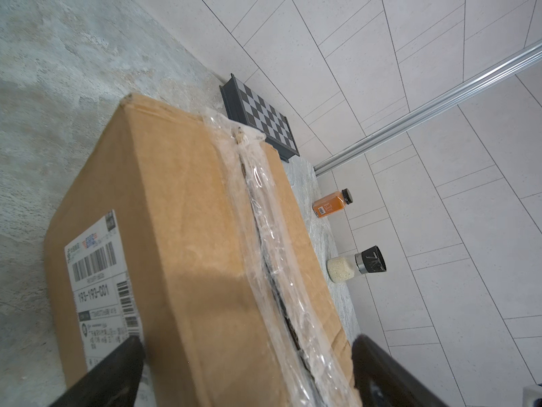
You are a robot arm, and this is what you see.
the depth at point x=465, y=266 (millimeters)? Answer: 640
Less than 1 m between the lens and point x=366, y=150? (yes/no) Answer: Yes
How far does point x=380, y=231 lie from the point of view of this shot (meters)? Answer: 0.775
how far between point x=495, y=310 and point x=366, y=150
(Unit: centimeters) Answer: 53.5
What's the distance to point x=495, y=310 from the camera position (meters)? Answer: 0.589
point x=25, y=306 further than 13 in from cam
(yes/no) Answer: No
